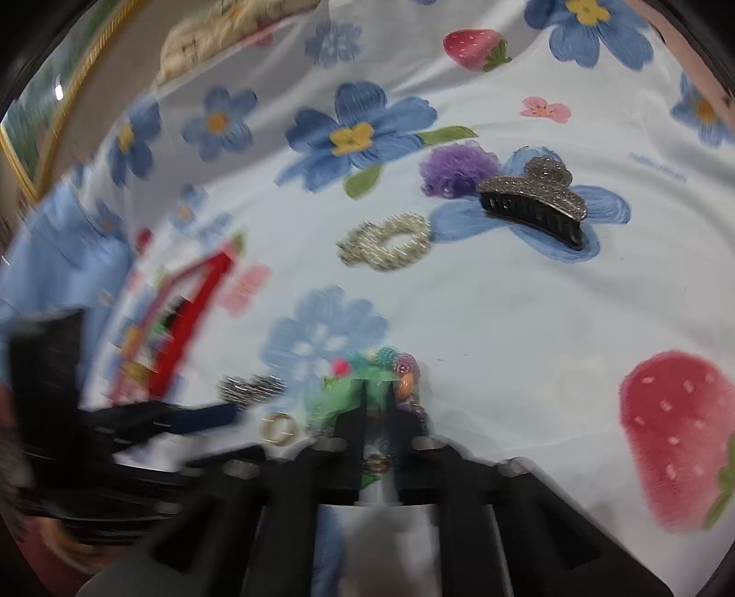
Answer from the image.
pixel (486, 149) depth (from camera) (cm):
26.8
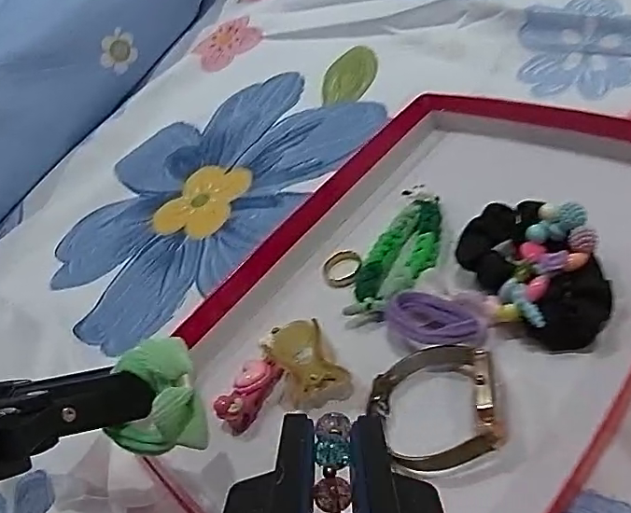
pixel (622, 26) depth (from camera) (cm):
34.9
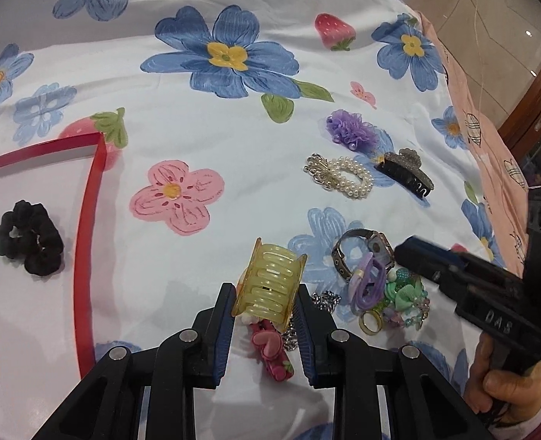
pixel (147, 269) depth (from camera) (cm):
15.6
